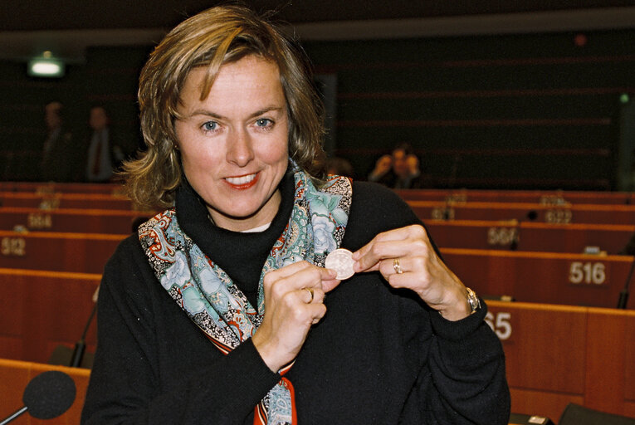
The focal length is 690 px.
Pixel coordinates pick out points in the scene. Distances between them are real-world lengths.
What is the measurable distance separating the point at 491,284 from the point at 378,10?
680 centimetres

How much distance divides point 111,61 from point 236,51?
13349 millimetres

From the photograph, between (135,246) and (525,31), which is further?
(525,31)

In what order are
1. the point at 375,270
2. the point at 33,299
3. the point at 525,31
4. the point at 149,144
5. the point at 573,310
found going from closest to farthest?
the point at 375,270 → the point at 149,144 → the point at 573,310 → the point at 33,299 → the point at 525,31

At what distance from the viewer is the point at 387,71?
12445 millimetres

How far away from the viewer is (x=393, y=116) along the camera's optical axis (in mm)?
12523

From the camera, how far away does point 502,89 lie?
12.0 metres

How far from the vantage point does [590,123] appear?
1157 centimetres

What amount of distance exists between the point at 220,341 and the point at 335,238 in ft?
0.98

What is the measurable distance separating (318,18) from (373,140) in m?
2.89

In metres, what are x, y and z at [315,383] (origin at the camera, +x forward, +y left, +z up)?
(1.28, 0.00, -0.32)

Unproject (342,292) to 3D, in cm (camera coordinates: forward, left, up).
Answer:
(135, -5, -16)

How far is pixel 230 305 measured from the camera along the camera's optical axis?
1.27 m

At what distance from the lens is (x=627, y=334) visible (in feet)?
8.50

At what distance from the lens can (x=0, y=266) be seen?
205 inches

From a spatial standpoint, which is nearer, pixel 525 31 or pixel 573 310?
pixel 573 310

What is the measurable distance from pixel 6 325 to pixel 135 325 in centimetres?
257

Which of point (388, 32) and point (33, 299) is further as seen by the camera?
point (388, 32)

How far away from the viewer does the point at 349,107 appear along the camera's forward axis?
12.7 m

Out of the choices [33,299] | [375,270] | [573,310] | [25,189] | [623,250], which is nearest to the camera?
[375,270]

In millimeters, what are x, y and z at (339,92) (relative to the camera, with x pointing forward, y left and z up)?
(12688, -411, 2202)

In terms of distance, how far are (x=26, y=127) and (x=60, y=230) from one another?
1012cm

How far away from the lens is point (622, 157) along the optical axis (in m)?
11.4
